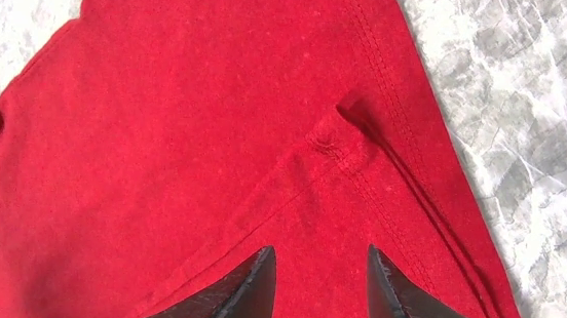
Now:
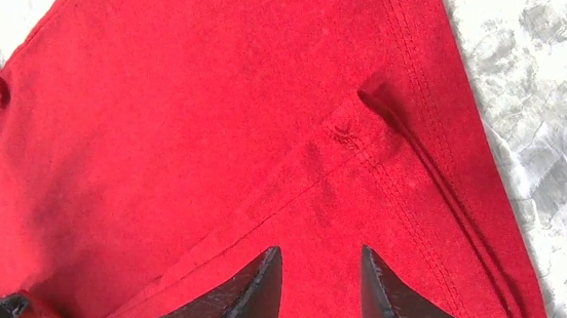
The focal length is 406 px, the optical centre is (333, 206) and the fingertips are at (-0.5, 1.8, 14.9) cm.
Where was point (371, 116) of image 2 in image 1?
[349, 128]
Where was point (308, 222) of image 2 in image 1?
[295, 229]
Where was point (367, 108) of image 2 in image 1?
[345, 121]
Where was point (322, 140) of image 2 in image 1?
[305, 151]
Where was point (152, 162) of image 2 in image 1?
[145, 181]
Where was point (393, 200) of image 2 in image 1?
[372, 204]
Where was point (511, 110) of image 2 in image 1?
[471, 118]
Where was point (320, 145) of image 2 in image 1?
[304, 156]
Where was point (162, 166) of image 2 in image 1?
[155, 184]
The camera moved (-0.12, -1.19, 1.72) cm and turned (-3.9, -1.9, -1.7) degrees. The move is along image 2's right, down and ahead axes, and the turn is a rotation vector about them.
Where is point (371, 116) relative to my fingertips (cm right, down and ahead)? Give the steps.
Same point in image 1: (349, 128)
Lens distortion: small
Without the rotation = (349, 128) rotated by (3.9, 1.9, 1.7) degrees = (366, 99)
Parallax in y = 99 - 116 = -17 px
Pixels from centre = 99 - 206 = -107 px
Depth = (focal length * move down - pixels from centre * move ahead) / parallax = (406 * (-1.19) - (-107) * 1.72) / (-17) = (-483.14 - (-184.04)) / (-17) = -299.1 / (-17) = 17.6 cm
Right of the camera = (x - centre x) * depth / focal length = (371 - 333) * 17.6 / 406 = 1.6 cm
Down from the camera = (y - centre y) * depth / focal length = (116 - 206) * 17.6 / 406 = -3.9 cm
Offset = (right, down, depth) - fingertips = (1.6, -3.9, 17.6) - (-0.5, 1.8, 14.9) = (2.1, -5.7, 2.7) cm
Between the fingers? no
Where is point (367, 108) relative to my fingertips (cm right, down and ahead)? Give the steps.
Same point in image 1: (345, 121)
Lens distortion: small
Without the rotation = (345, 121) rotated by (3.9, 1.9, 1.7) degrees = (362, 92)
Parallax in y = 92 - 108 = -16 px
Pixels from centre = 92 - 206 = -114 px
Depth = (focal length * move down - pixels from centre * move ahead) / parallax = (406 * (-1.19) - (-114) * 1.72) / (-16) = (-483.14 - (-196.08)) / (-16) = -287.06 / (-16) = 17.9 cm
Right of the camera = (x - centre x) * depth / focal length = (367 - 333) * 17.9 / 406 = 1.5 cm
Down from the camera = (y - centre y) * depth / focal length = (108 - 206) * 17.9 / 406 = -4.3 cm
Offset = (right, down, depth) - fingertips = (1.5, -4.3, 17.9) - (-0.5, 1.8, 14.9) = (2.0, -6.1, 3.0) cm
Between the fingers? no
